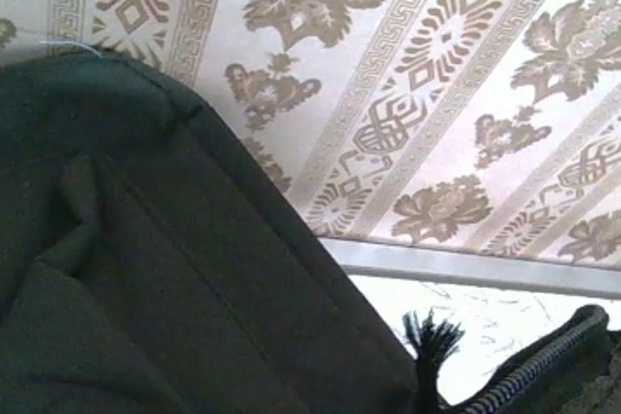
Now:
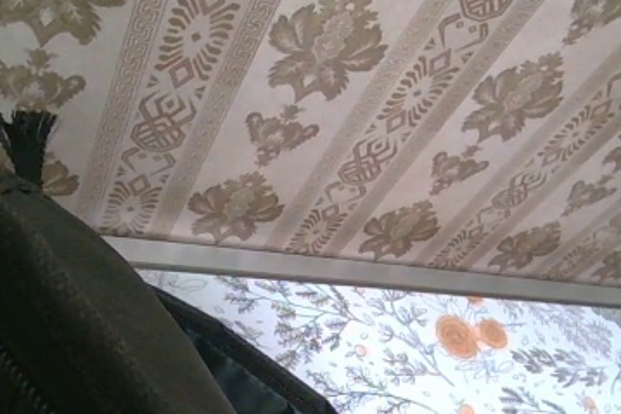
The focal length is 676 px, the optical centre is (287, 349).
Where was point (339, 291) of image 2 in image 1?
[541, 300]
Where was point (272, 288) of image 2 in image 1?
[474, 296]
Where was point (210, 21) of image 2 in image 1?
[465, 21]
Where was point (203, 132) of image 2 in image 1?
[428, 134]
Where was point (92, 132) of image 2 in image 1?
[315, 135]
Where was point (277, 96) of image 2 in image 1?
[516, 97]
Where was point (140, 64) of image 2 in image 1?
[381, 67]
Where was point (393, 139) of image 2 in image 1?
out of view
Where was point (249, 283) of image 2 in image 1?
[452, 290]
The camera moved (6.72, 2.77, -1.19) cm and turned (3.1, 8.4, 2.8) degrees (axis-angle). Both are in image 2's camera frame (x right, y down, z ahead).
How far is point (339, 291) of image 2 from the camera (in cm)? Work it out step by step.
Match in image 1: (541, 300)
Lens distortion: small
Without the rotation = (541, 300) rotated by (-3.1, -8.4, -2.8) degrees = (431, 329)
Parallax in x = 431 - 339 = 92 px
Pixels from centre = 431 - 287 = 144 px
Depth = (focal length * move right - pixels from centre * move ahead) / parallax = (676 * 6.72 - 144 * (-1.19)) / 92 = (4542.72 - (-171.36)) / 92 = 4714.08 / 92 = 51.2 cm
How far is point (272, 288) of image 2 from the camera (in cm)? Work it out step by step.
Match in image 1: (474, 296)
Lens distortion: small
Without the rotation = (474, 296) rotated by (-3.1, -8.4, -2.8) degrees = (369, 327)
Parallax in x = 369 - 272 = 97 px
Pixels from centre = 369 - 287 = 82 px
Depth = (focal length * move right - pixels from centre * move ahead) / parallax = (676 * 6.72 - 82 * (-1.19)) / 97 = (4542.72 - (-97.58)) / 97 = 4640.3 / 97 = 47.8 cm
